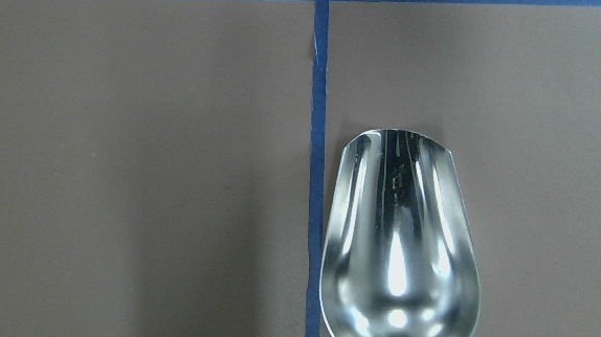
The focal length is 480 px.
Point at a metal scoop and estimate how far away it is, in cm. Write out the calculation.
Position in the image: (399, 247)
Opposite edges: (325, 240), (471, 240)
Apparent size = 471 - 325 = 146 px
True size ≈ 9.6 cm
Distance = focal length · true size / apparent size = 480 · 9.6 / 146 = 31.6 cm
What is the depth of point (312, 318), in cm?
33.3
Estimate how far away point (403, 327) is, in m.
0.309
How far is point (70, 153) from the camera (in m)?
0.340
